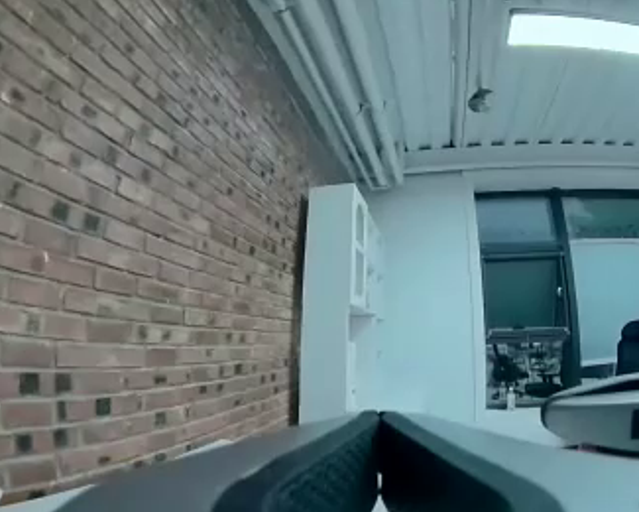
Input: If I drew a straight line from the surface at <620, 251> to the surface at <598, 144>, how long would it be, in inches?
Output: approx. 45.0in
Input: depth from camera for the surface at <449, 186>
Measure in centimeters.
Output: approx. 267.2cm
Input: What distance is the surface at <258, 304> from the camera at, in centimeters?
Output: approx. 125.0cm
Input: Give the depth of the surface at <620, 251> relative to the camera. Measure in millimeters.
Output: approx. 2104mm
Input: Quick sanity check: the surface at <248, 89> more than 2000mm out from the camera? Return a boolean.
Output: false
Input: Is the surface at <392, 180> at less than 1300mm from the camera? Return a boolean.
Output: false
